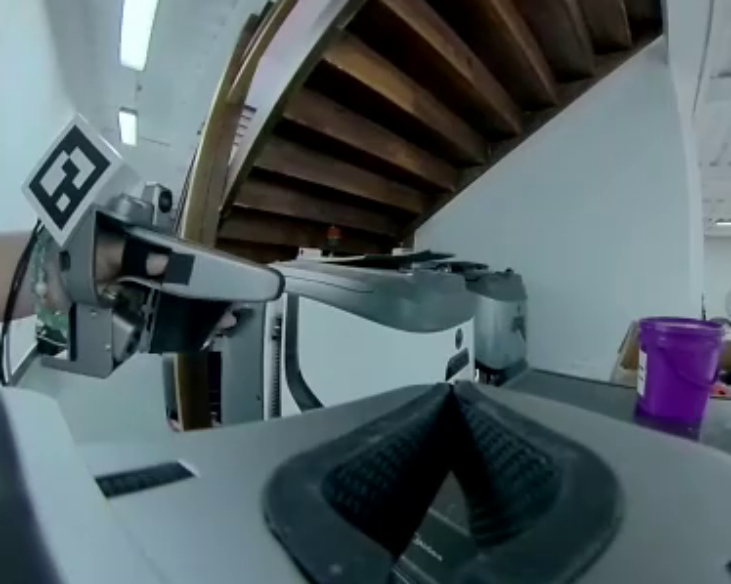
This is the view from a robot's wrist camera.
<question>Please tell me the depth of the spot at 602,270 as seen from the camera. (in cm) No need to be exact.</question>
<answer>119 centimetres</answer>
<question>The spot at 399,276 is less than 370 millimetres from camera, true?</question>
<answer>No</answer>
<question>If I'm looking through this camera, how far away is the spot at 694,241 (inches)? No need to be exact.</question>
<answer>34 inches</answer>
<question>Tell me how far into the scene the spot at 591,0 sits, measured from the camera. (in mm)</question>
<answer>661 millimetres</answer>
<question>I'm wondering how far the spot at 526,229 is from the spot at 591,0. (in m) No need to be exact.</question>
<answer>1.27 metres</answer>
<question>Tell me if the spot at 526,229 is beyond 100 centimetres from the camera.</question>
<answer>Yes</answer>
